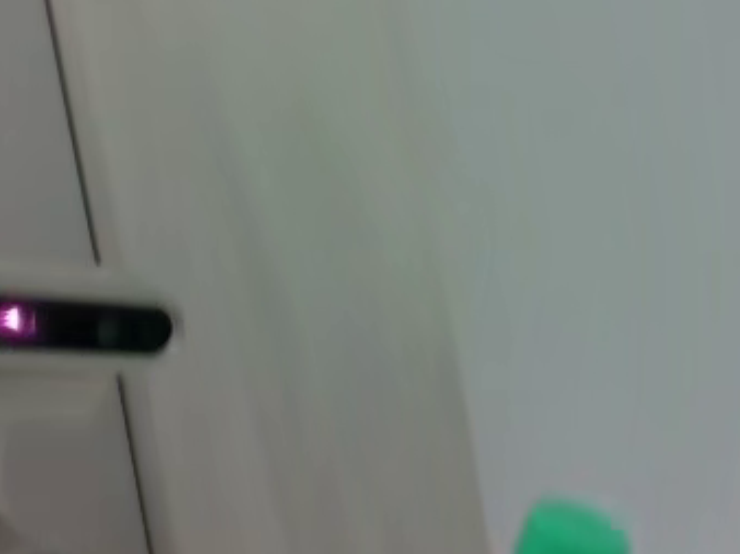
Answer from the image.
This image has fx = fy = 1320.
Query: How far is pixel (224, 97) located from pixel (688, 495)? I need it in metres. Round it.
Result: 0.8 m or so.
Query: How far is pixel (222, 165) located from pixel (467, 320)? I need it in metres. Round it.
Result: 0.6 m or so.
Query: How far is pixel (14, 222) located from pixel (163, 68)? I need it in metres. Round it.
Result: 0.4 m or so.
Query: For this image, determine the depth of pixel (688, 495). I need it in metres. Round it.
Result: Roughly 0.7 m.
